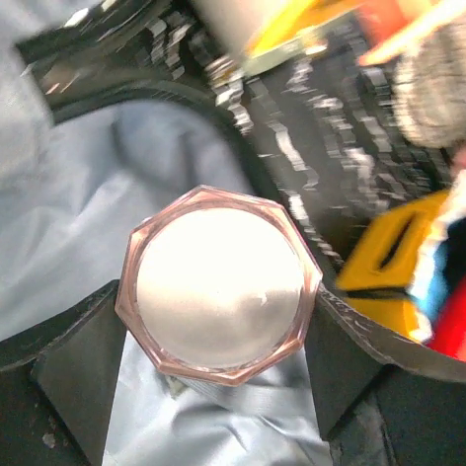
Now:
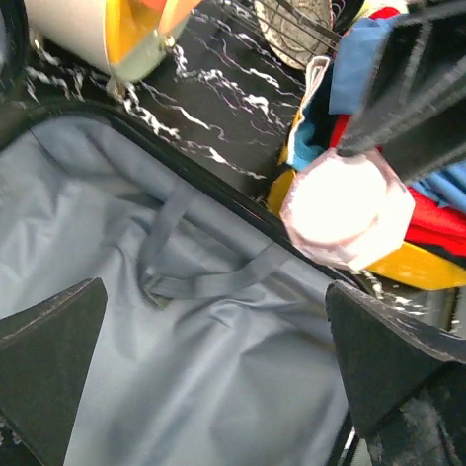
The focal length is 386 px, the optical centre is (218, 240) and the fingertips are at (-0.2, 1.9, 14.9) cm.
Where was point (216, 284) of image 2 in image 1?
[257, 397]
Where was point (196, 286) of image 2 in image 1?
[235, 394]
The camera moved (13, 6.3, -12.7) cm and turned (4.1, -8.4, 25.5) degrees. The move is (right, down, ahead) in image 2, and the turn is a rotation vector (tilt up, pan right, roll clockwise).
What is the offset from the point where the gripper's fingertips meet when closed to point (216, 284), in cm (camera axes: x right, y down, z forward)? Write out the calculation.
Same point in image 1: (257, 397)
Lens distortion: small
Without the rotation = (257, 397) rotated by (-4.1, 8.4, -25.5) degrees = (391, 389)
Parallax in x = 391 − 216 = 175 px
Pixels from centre = 391 − 218 = 173 px
Depth = (focal length × move right − pixels from centre × move ahead) ÷ parallax = (386 × 13 − 173 × (-12.7)) ÷ 175 = (5018 − (-2197.1)) ÷ 175 = 7215.1 ÷ 175 = 41.2 cm
Right of the camera = (x − centre x) × depth ÷ focal length = (216 − 218) × 41.2 ÷ 386 = -0.2 cm
Down from the camera = (y − centre y) × depth ÷ focal length = (284 − 240) × 41.2 ÷ 386 = 4.7 cm
Offset = (right, down, depth) − fingertips = (-0.2, 4.7, 41.2) − (-0.2, 1.9, 14.9) = (0.0, 2.8, 26.3) cm
Would closing now pinch that exact spot? no
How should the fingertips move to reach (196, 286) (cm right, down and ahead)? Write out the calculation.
Same point in image 1: (235, 394)
Lens distortion: small
Without the rotation = (235, 394) rotated by (-4.1, 8.4, -25.5) degrees = (368, 395)
Parallax in x = 368 − 196 = 172 px
Pixels from centre = 368 − 218 = 150 px
Depth = (focal length × move right − pixels from centre × move ahead) ÷ parallax = (386 × 13 − 150 × (-12.7)) ÷ 172 = (5018 − (-1905)) ÷ 172 = 6923 ÷ 172 = 40.2 cm
Right of the camera = (x − centre x) × depth ÷ focal length = (196 − 218) × 40.2 ÷ 386 = -2.3 cm
Down from the camera = (y − centre y) × depth ÷ focal length = (286 − 240) × 40.2 ÷ 386 = 4.8 cm
Offset = (right, down, depth) − fingertips = (-2.3, 4.8, 40.2) − (-0.2, 1.9, 14.9) = (-2.1, 2.9, 25.3) cm
Would closing now pinch that exact spot? no
